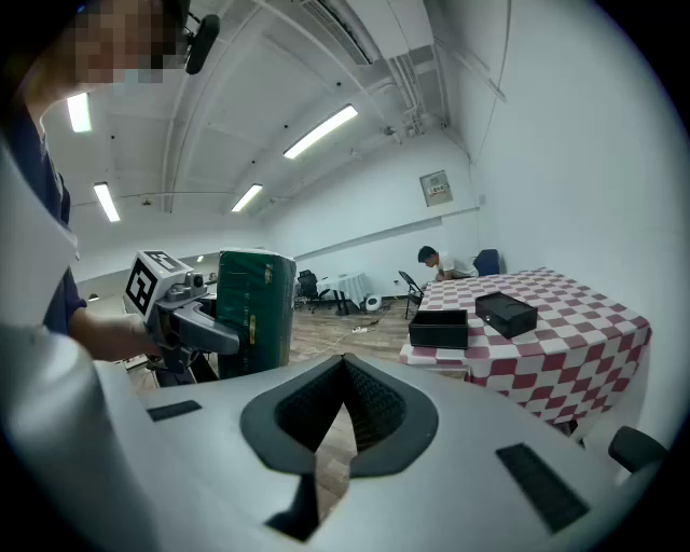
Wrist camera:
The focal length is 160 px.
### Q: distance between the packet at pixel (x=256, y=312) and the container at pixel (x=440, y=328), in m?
0.5

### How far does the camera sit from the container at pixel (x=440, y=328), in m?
0.5

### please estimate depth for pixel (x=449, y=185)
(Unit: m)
2.3

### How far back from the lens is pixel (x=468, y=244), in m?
2.4

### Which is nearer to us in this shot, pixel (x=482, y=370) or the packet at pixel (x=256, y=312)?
packet at pixel (x=256, y=312)

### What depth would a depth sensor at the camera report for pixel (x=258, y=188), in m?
2.7

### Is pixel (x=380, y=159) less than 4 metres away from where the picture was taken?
yes

